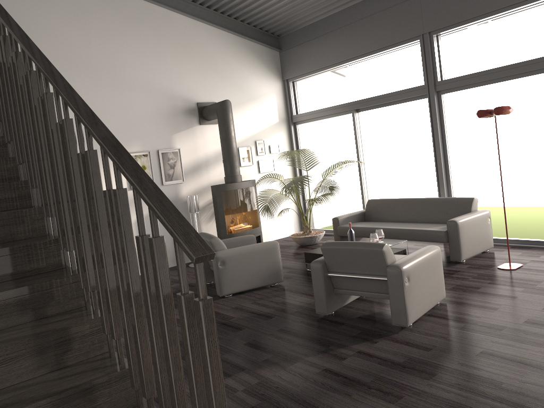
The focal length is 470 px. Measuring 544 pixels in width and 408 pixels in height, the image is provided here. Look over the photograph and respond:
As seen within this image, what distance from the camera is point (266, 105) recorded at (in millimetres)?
9065

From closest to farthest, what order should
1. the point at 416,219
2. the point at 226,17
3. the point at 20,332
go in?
the point at 20,332
the point at 416,219
the point at 226,17

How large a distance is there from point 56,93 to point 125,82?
5303mm

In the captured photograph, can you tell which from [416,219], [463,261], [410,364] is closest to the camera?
[410,364]

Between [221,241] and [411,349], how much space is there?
8.97 feet

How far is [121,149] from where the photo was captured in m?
1.81

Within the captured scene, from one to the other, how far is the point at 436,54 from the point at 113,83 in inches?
190

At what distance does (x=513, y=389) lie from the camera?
2778 millimetres

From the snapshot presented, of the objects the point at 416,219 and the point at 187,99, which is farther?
the point at 187,99

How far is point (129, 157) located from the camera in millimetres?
1768

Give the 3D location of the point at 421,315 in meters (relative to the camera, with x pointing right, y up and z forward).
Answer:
(1.27, -1.11, 4.02)

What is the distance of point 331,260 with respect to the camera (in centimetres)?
432

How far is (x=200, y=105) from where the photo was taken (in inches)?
320

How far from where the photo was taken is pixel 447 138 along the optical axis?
6.89m

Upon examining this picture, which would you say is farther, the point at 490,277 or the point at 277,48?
the point at 277,48

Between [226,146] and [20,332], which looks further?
[226,146]

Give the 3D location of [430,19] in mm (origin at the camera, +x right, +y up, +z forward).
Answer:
(2254, 2373, 6714)

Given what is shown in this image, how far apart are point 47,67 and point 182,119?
5.61 metres

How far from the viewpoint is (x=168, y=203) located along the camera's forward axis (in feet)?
5.11

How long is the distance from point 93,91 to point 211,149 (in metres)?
2.16

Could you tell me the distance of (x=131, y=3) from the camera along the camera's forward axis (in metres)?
7.46

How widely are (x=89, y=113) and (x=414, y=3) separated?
6.11 metres

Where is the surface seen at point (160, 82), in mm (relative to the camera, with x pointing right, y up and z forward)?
(-1824, 1700, 7716)
